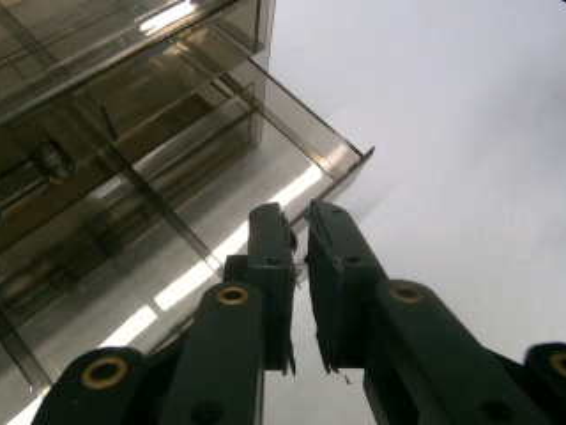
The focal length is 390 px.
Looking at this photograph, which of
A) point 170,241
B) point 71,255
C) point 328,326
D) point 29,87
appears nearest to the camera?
point 328,326

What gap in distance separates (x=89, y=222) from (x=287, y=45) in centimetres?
19.0

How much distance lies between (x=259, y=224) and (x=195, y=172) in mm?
120

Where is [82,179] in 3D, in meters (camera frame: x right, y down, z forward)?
(-0.077, -0.013, 0.142)

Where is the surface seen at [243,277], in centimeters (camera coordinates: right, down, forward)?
(-0.9, 1.4, 8.4)

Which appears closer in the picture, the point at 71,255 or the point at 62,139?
the point at 62,139

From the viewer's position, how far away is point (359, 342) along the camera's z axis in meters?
0.08

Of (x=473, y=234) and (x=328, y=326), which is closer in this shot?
(x=328, y=326)

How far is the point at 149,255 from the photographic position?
0.19m

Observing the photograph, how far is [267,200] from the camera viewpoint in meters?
0.22

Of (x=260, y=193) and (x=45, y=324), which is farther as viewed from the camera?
(x=260, y=193)

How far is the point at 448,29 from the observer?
305mm

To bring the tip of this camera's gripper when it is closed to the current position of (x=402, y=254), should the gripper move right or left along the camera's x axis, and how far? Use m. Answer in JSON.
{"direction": "right", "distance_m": 0.063}

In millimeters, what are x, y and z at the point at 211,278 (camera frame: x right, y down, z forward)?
(-36, 33, 191)

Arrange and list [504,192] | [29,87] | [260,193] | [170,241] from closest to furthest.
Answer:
[29,87] < [170,241] < [260,193] < [504,192]

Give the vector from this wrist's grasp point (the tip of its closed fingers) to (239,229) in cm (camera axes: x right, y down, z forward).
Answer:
(-2.5, 0.1, 9.2)

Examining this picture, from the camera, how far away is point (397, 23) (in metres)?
0.30

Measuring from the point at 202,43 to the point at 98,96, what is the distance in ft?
0.14

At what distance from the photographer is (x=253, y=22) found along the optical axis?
15.0cm

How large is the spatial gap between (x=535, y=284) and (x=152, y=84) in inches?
8.43

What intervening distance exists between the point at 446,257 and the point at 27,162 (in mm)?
199

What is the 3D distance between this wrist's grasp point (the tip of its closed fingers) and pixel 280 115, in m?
0.09

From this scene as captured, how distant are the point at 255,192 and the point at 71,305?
0.11 m

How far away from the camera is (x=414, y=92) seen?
26.9 centimetres

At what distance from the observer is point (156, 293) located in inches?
7.27

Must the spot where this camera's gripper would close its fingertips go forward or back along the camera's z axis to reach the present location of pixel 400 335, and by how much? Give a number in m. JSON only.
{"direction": "back", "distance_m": 0.052}

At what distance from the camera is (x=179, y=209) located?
20.6 cm
